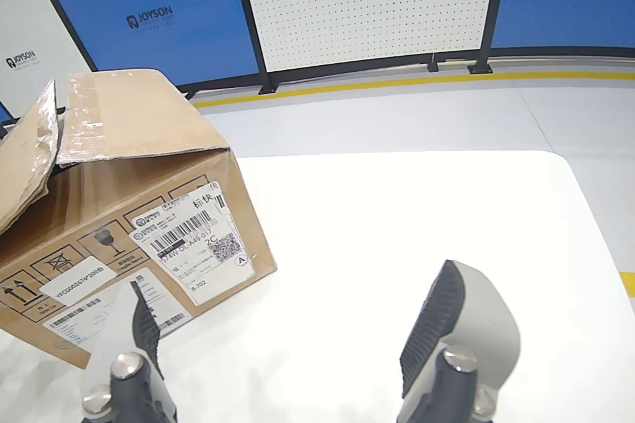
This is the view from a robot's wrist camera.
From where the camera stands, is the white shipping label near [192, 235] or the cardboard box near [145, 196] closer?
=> The cardboard box.
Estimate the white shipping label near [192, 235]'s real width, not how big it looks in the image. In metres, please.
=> Roughly 0.075 metres.
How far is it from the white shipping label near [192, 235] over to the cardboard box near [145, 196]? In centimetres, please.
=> Roughly 5.5 centimetres.
